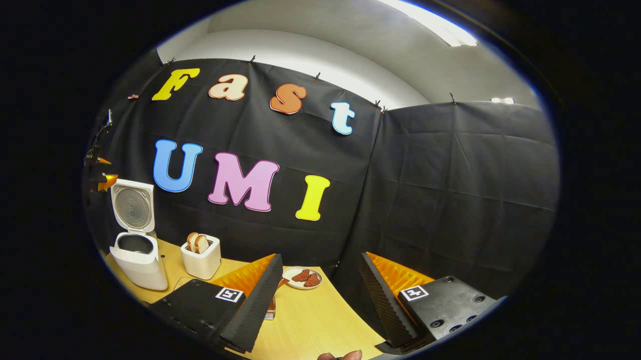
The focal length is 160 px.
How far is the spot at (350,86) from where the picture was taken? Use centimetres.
Roughly 109.6 cm.
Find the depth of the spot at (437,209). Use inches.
Roughly 25.8 in.
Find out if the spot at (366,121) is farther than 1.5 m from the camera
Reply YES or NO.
NO.
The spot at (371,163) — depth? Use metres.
Roughly 1.094 m.
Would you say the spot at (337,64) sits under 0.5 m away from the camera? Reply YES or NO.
NO.
